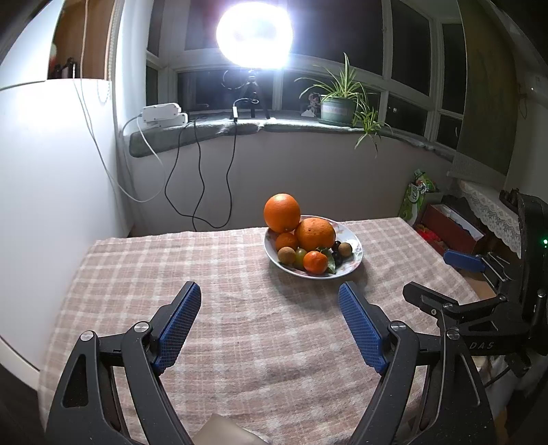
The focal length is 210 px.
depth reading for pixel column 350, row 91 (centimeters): 63
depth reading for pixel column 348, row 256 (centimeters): 35
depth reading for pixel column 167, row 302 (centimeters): 28
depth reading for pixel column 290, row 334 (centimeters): 25
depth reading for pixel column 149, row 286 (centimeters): 30
